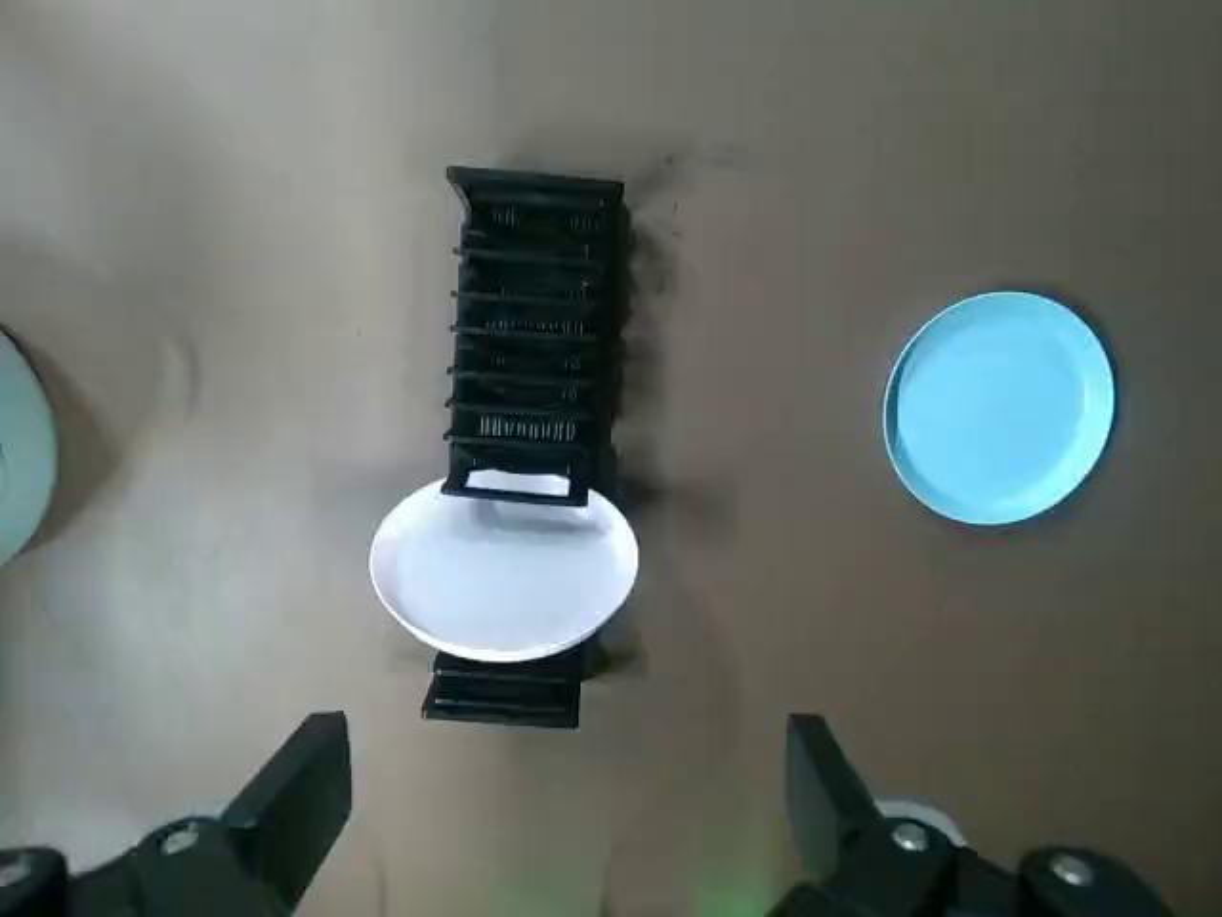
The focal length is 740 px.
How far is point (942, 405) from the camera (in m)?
0.594
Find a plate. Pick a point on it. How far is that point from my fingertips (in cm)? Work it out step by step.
Where the fingertips would meet: pixel (572, 721), depth: about 15.6 cm
Plate: pixel (999, 405), depth: about 59.5 cm
Forward = object depth - fingertip depth = 59.5 - 15.6 = 43.9 cm
Right of the fingertips: about 32.1 cm
Down from the fingertips: about -10.0 cm
Distance = sqrt(forward^2 + right^2 + down^2) = sqrt(43.9^2 + 32.1^2 + (-10.0)^2) = 55.3 cm
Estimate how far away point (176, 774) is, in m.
0.644
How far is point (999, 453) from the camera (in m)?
0.601
